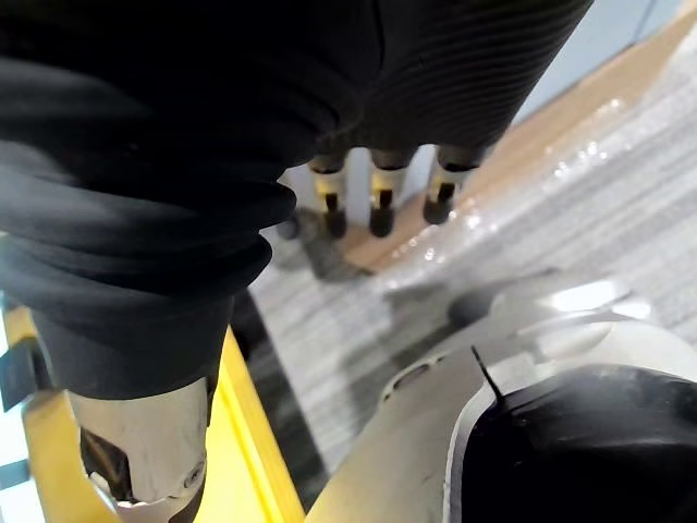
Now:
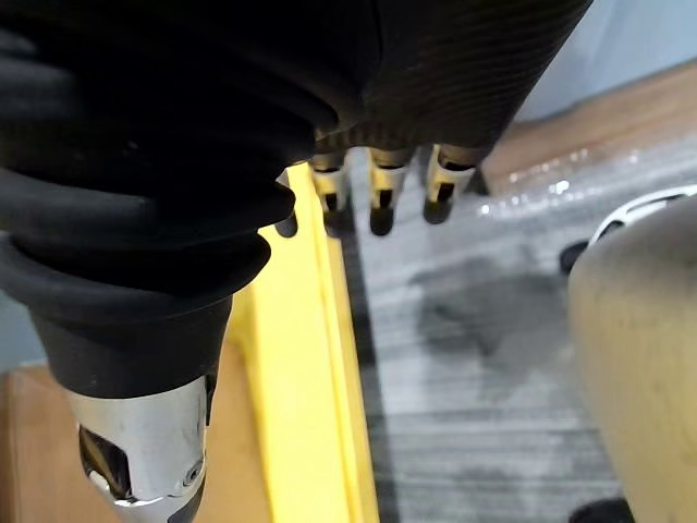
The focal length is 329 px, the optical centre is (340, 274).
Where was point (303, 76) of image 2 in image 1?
on the gripper
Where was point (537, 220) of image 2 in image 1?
[413, 281]
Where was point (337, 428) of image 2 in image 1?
out of view
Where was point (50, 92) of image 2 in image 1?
on the gripper
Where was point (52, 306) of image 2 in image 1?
on the gripper
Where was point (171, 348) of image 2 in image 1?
on the gripper
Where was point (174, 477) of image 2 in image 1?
on the gripper
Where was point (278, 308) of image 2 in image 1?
hidden
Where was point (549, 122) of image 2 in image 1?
hidden
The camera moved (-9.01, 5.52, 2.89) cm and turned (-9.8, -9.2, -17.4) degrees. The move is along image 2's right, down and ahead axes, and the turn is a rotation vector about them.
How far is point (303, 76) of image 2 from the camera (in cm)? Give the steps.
Same point in image 1: it moves with the camera, so can't triangulate
Depth by eye ≈ 5.5 cm
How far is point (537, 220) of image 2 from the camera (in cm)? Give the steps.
Same point in image 1: (413, 281)
Lens distortion: small
Without the rotation = (413, 281) rotated by (9.8, 9.2, 17.4) degrees = (474, 255)
Disparity in x = 474 - 537 = -63 px
Pixels from centre = 474 - 340 = 134 px
Depth = (focal length · move right - pixels from centre · move ahead) / disparity = (329 · (-9.01) - 134 · 2.89) / (-63) = (-2964.29 - 387.26) / (-63) = -3351.55 / (-63) = 53.2 cm
